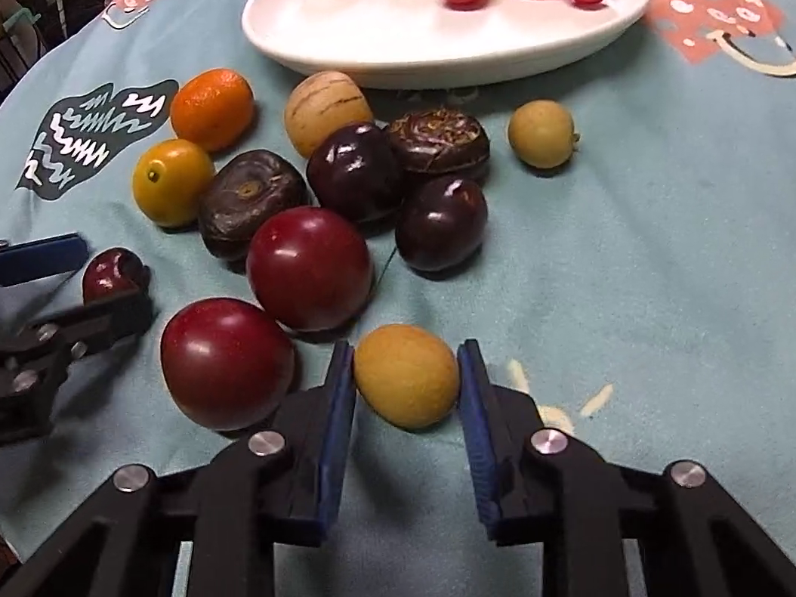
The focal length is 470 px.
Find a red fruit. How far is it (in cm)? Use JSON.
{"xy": [308, 260], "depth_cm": 13.3}
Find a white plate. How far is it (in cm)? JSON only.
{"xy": [387, 35], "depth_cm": 25.5}
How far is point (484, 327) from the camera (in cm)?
14.1
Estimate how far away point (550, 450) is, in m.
0.073
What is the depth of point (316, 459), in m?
0.076
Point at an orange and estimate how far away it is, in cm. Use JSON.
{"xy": [211, 113], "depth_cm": 20.3}
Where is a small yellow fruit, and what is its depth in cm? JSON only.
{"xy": [405, 369], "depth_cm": 11.1}
